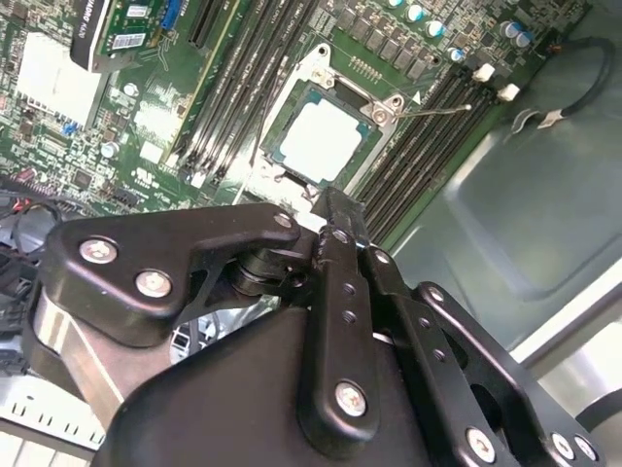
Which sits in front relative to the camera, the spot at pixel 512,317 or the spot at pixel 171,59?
Depth-wise, of the spot at pixel 512,317 and the spot at pixel 171,59, the nearer is the spot at pixel 512,317.

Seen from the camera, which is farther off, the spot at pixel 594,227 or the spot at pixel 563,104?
Between the spot at pixel 594,227 and the spot at pixel 563,104, the object deeper in the scene is the spot at pixel 563,104.

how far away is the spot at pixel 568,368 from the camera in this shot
From the lens, the spot at pixel 568,368 is about 31.5cm away.

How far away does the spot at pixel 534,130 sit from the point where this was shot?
The z-distance from the camera to the spot at pixel 534,130 is 22.1cm.

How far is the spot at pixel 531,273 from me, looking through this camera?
From the viewpoint of this photo, the spot at pixel 531,273 is 17.1cm away.

